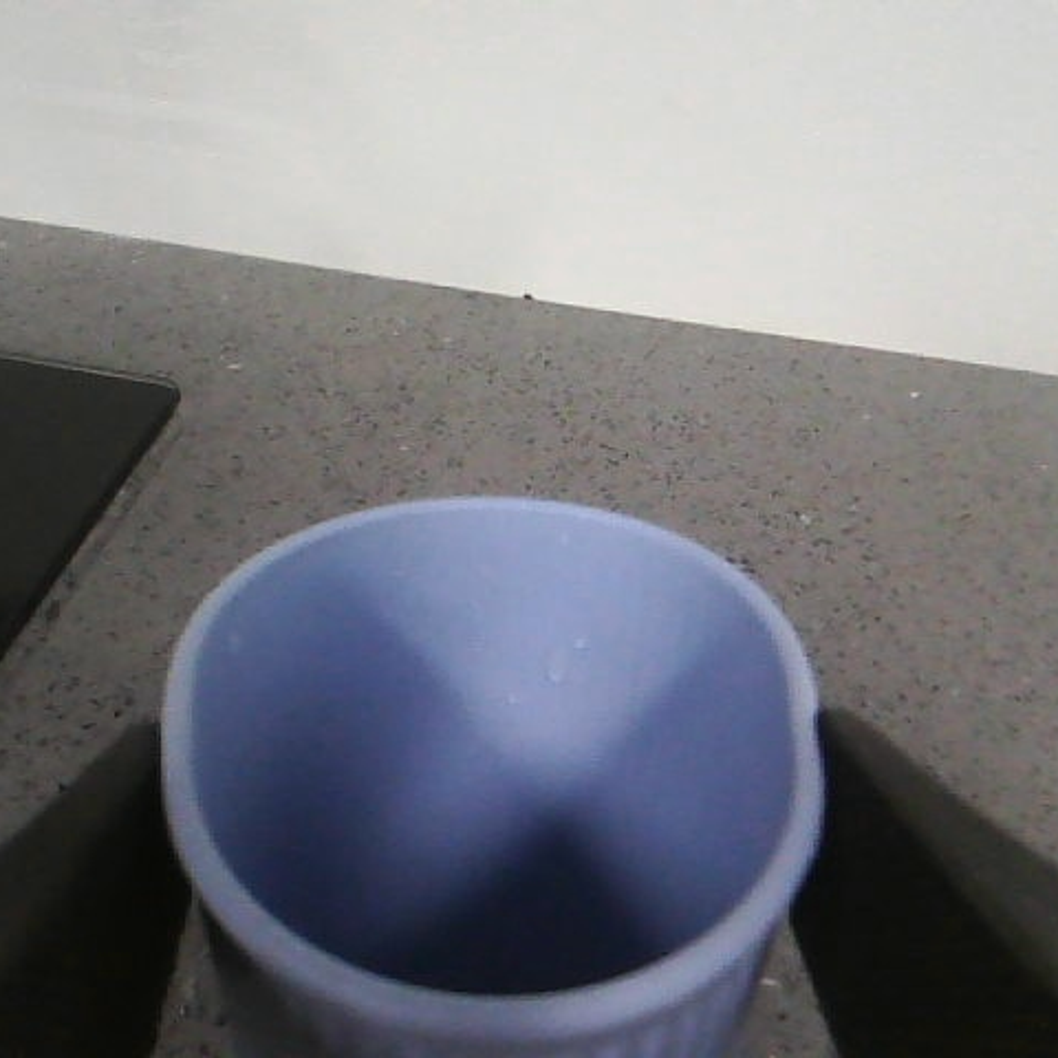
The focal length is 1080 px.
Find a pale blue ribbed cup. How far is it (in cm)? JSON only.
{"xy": [492, 748], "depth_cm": 15.9}
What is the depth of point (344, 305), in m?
0.409
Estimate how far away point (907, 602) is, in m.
0.308
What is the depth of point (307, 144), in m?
0.410
